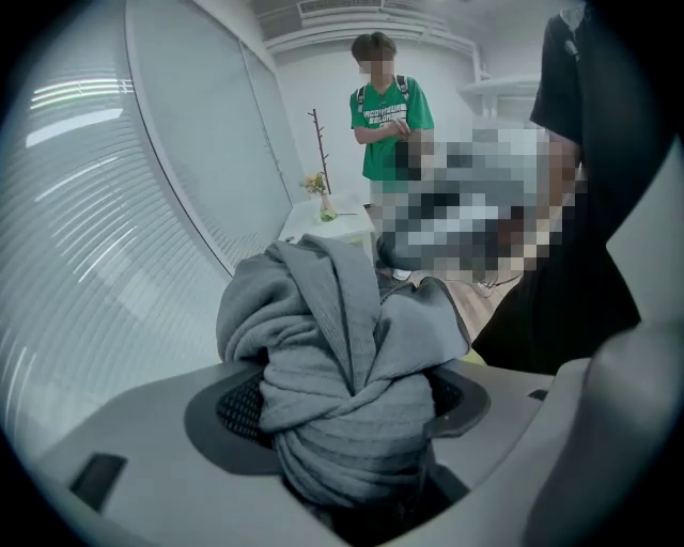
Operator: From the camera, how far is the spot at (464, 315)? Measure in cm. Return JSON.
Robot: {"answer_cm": 116.7}
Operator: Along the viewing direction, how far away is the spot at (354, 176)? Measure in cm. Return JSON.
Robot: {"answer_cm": 221.6}
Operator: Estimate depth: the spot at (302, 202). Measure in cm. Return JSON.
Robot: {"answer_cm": 144.2}
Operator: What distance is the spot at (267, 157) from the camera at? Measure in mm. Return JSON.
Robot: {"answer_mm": 1015}
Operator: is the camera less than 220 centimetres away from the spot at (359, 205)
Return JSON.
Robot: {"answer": true}
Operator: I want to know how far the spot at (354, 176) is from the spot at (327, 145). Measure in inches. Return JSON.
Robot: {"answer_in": 23.4}
